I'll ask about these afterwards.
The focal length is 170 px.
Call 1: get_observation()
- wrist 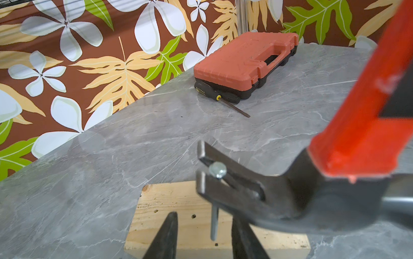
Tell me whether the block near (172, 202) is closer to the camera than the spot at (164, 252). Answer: No.
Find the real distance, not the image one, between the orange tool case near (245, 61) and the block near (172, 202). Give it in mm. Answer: 350 mm.
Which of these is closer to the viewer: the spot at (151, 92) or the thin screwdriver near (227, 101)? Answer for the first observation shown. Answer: The thin screwdriver near (227, 101).
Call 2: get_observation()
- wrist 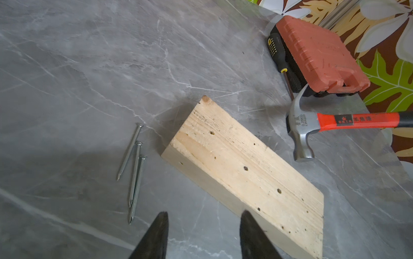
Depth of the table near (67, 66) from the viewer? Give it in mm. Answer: 186 mm.
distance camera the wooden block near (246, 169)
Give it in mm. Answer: 191 mm.
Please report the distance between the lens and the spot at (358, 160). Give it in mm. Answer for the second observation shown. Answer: 392 mm.
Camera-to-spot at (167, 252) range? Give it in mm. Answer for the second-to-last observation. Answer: 70 mm.
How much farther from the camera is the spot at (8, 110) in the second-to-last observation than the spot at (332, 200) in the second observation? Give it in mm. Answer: 80 mm.
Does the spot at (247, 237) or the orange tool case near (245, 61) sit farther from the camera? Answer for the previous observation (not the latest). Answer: The orange tool case near (245, 61).
